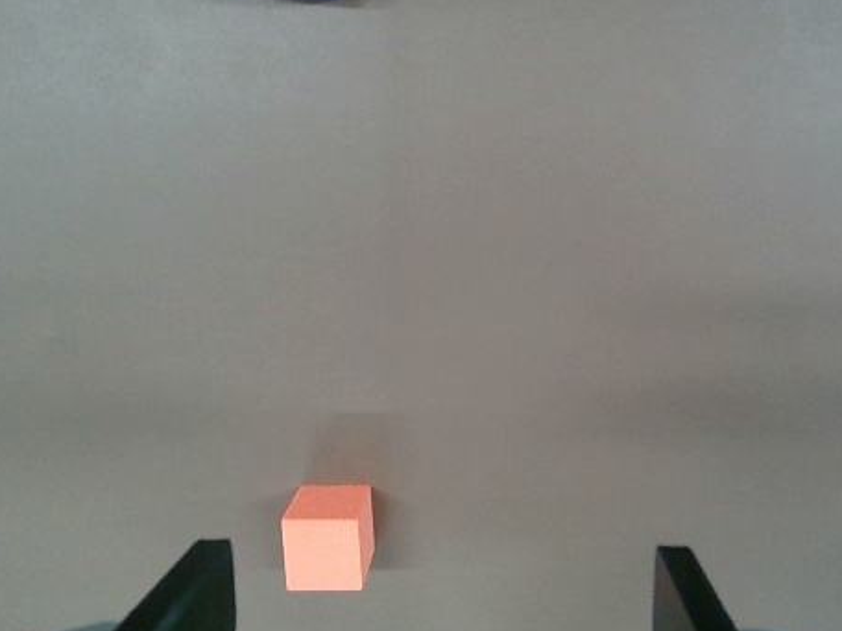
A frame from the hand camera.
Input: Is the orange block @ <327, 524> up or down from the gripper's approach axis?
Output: down
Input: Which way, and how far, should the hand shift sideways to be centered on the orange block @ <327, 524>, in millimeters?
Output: 118 left
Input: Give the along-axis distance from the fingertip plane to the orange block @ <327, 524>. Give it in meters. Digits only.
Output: 0.377
